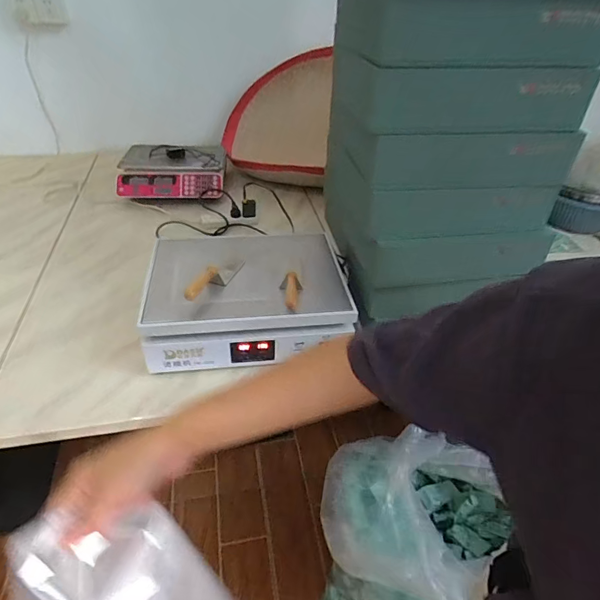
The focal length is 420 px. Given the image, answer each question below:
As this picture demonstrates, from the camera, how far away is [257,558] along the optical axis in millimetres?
1253

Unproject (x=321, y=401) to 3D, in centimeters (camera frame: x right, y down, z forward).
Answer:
(2.1, 10.0, 40.9)

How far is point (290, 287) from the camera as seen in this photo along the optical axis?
31.89 inches

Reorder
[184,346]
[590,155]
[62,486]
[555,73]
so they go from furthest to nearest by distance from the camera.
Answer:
[590,155] > [184,346] > [555,73] > [62,486]

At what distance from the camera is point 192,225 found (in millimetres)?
1339

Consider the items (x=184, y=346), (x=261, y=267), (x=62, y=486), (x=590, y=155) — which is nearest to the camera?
(x=62, y=486)

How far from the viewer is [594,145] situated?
1.19m

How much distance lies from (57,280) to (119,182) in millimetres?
483

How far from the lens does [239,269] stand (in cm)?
91.1

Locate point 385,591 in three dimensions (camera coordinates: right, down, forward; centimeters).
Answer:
(18.5, 63.3, 89.5)

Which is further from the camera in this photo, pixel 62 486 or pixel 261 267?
pixel 261 267

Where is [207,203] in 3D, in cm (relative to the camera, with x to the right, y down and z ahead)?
(-32.5, -33.8, 146.4)

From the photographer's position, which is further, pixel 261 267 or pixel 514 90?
pixel 261 267

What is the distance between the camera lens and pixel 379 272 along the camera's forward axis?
2.638ft

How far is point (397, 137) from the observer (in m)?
0.67

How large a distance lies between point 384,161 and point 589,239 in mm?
1050

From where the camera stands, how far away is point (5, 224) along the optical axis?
1294 millimetres

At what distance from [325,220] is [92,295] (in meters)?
0.76

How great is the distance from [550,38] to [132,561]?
83.1 cm

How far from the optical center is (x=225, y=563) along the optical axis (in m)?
1.21

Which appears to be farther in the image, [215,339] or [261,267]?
[261,267]

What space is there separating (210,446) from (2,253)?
1161 millimetres

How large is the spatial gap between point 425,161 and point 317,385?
1.566ft
